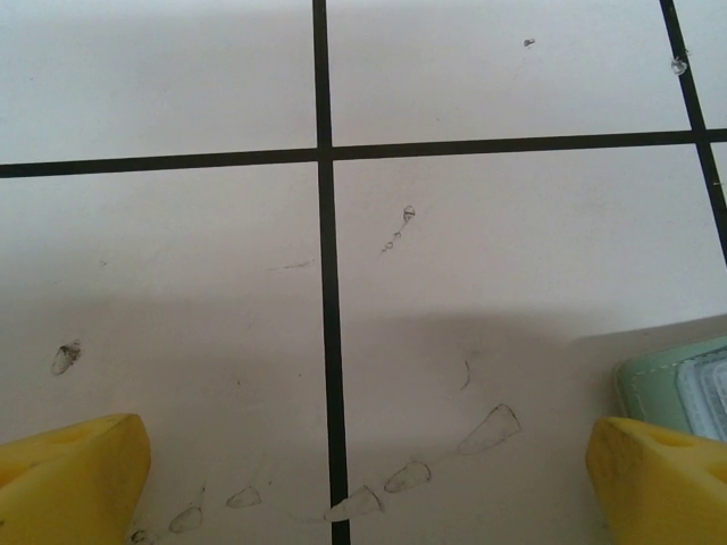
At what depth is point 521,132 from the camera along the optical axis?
4.65 inches

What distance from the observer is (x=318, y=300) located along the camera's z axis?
108mm

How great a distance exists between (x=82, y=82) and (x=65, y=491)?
0.346 feet

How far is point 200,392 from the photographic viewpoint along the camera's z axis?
0.337 ft

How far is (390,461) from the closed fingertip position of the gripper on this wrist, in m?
0.01

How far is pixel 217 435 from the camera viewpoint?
3.96 inches

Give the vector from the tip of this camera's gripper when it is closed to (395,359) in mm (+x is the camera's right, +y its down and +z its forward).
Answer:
(7, -15, 11)

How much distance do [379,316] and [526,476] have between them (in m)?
0.05

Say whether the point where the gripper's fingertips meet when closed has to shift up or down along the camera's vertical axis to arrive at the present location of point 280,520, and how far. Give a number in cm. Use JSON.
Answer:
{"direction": "down", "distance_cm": 1.9}

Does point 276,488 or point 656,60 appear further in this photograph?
point 656,60

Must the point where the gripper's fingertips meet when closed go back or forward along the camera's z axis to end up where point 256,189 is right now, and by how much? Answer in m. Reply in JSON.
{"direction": "forward", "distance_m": 0.021}

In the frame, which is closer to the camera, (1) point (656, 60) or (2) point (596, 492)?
(2) point (596, 492)

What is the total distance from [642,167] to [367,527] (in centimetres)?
11.1

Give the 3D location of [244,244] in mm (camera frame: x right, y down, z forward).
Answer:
(-29, -8, 111)

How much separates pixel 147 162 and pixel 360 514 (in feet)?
0.33

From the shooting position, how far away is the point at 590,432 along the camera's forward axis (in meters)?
0.10

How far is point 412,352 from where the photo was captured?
10.5 cm

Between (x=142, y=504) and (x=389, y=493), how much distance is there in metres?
0.05

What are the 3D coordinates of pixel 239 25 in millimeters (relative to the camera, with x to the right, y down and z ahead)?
(-35, -71, 126)

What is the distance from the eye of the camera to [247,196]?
114mm

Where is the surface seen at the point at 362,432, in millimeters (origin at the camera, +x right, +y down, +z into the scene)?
(0, 35, 101)

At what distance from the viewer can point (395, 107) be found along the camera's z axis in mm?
120

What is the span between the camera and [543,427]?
101mm

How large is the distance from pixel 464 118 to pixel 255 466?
100 mm
